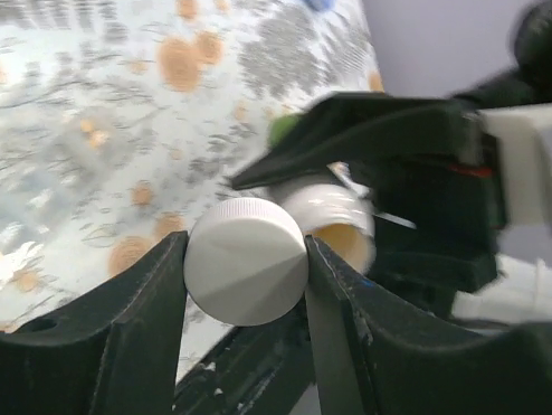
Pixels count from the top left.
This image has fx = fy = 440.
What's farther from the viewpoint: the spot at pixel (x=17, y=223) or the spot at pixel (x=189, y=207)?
It would be the spot at pixel (x=189, y=207).
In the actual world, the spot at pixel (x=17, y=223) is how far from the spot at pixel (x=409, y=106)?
Roughly 0.239 meters.
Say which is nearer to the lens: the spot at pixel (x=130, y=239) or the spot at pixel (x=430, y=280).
the spot at pixel (x=430, y=280)
